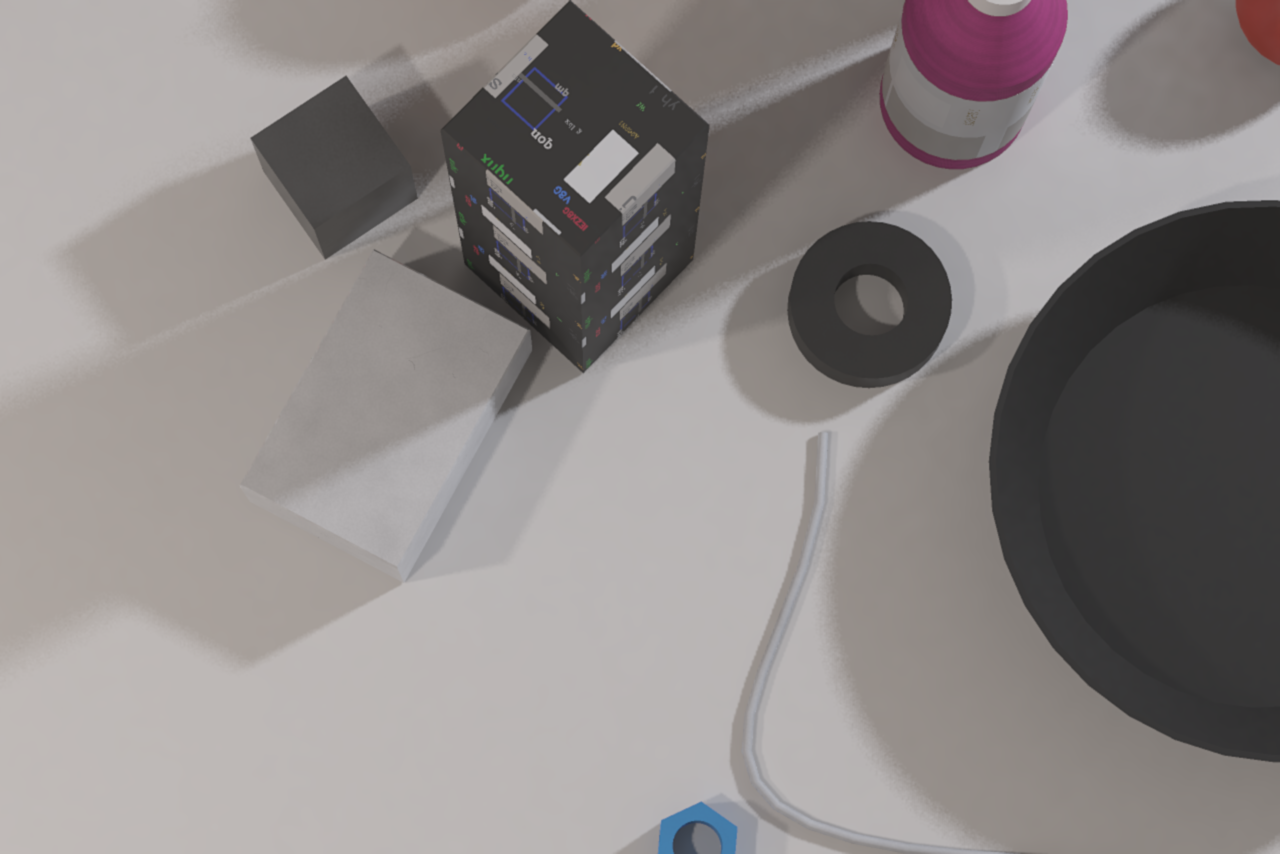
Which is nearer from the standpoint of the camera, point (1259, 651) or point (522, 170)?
point (522, 170)

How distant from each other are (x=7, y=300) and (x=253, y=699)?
20.8 cm

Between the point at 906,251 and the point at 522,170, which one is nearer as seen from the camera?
the point at 522,170

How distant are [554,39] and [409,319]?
0.182m

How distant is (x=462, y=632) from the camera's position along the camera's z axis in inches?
47.84

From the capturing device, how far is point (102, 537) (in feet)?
4.007

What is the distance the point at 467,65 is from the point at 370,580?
236 millimetres

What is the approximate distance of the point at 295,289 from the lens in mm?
1245

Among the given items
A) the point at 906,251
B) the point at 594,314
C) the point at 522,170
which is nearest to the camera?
the point at 522,170

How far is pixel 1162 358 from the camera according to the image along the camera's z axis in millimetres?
1240

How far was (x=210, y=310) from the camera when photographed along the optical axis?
1.242 m

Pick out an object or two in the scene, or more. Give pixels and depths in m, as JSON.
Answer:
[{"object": "box", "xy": [576, 184], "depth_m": 1.054}]

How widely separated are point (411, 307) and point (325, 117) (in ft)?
0.294

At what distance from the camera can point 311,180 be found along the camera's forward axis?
120.4cm

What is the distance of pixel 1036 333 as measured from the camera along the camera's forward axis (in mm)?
1201

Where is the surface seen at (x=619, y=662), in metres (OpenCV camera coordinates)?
(-0.009, 0.101, 1.213)

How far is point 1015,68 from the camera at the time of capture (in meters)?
1.146

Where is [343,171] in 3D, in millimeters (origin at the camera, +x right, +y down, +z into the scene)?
(-126, -108, 1205)
